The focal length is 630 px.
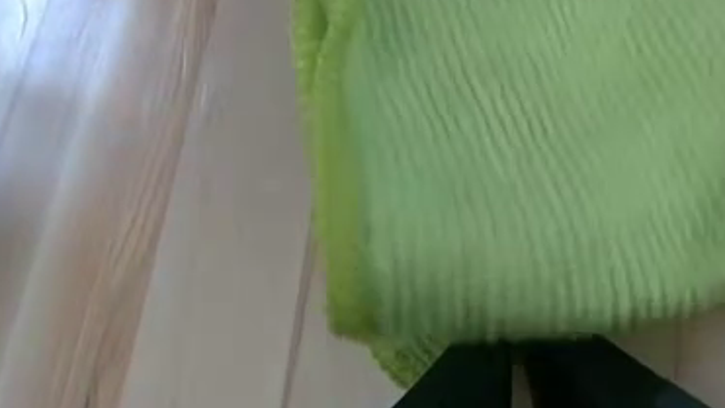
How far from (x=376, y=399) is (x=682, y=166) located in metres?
0.062

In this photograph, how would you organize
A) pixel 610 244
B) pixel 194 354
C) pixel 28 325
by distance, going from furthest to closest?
pixel 28 325 → pixel 194 354 → pixel 610 244

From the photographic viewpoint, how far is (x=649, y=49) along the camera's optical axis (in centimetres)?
9.3

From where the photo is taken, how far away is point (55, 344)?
0.489ft

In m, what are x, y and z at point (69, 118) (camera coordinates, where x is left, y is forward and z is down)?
(0.075, 0.177, -0.022)

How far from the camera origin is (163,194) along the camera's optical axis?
149 millimetres

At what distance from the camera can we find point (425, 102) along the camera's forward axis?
103 millimetres

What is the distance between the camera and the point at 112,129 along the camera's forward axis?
16.6 centimetres

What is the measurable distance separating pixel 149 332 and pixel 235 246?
0.084 ft

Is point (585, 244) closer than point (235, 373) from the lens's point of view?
Yes

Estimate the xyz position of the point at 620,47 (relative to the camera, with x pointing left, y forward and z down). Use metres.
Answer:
(-0.040, 0.095, -0.025)

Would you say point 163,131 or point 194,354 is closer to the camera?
point 194,354

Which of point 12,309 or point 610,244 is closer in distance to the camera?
point 610,244

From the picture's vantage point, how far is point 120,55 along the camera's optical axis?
6.91 inches

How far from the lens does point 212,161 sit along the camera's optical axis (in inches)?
5.70

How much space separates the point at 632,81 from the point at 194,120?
99 mm

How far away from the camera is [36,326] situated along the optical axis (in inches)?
6.07

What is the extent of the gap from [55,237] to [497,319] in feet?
0.387

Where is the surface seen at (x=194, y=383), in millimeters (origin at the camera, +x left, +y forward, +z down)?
(32, 126, 35)

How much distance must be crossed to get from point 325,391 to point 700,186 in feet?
0.230

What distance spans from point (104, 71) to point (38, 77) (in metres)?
0.027

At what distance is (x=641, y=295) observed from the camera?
8.1cm

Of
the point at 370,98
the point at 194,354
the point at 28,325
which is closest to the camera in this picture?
the point at 370,98
